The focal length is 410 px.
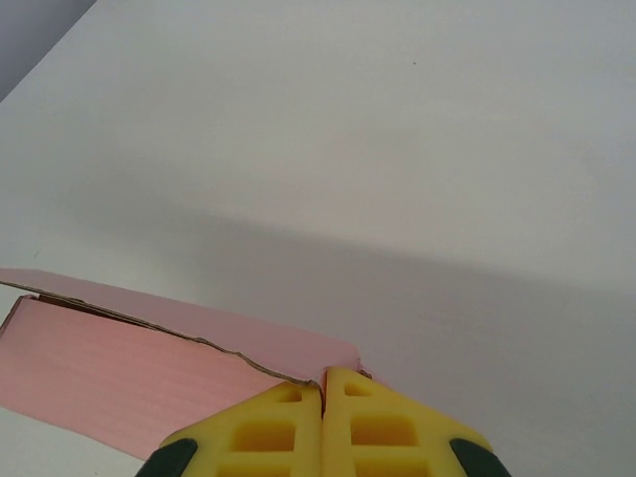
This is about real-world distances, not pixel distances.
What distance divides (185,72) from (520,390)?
41.4 cm

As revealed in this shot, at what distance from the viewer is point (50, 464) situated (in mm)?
242

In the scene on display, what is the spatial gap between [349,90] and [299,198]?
10.8 centimetres

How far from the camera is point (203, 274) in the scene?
0.920 ft

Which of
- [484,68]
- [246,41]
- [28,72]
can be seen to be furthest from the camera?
[28,72]

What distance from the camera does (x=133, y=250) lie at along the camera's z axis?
1.034 feet

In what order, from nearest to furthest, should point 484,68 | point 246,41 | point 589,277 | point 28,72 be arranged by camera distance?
1. point 589,277
2. point 484,68
3. point 246,41
4. point 28,72

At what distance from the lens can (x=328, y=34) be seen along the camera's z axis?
1.255ft

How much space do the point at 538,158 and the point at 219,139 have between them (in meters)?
0.244

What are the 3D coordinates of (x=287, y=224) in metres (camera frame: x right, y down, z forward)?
(-0.021, -0.009, 0.280)

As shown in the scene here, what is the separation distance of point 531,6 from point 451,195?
187 millimetres

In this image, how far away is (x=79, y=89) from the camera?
0.489 metres

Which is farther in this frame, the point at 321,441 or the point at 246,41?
the point at 246,41

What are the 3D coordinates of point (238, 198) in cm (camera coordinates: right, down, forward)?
(-6.0, -3.0, 30.8)

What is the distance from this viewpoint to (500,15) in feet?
1.056

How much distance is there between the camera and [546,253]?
214 mm

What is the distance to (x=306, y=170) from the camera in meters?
0.300

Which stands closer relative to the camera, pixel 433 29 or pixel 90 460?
pixel 90 460

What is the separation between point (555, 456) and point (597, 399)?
0.101 feet

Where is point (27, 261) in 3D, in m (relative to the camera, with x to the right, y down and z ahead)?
(-0.250, 0.020, 0.350)

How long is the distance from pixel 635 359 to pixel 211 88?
1.257ft

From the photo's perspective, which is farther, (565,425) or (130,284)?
(130,284)

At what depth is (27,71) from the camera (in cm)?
60.6
